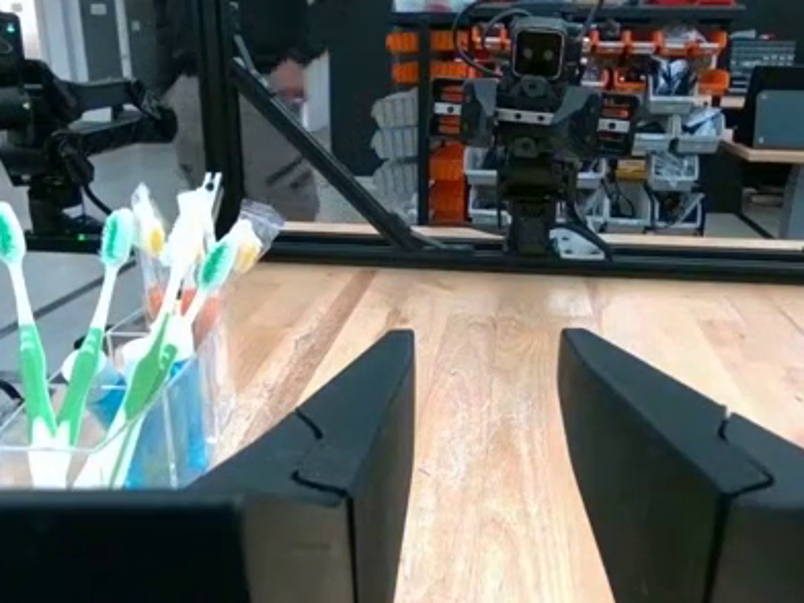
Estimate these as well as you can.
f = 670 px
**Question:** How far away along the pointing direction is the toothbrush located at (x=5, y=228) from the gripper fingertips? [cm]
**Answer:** roughly 22.2 centimetres

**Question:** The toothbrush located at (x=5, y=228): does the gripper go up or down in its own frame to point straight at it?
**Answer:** down

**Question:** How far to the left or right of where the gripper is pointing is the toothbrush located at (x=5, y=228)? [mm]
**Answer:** 224 millimetres left

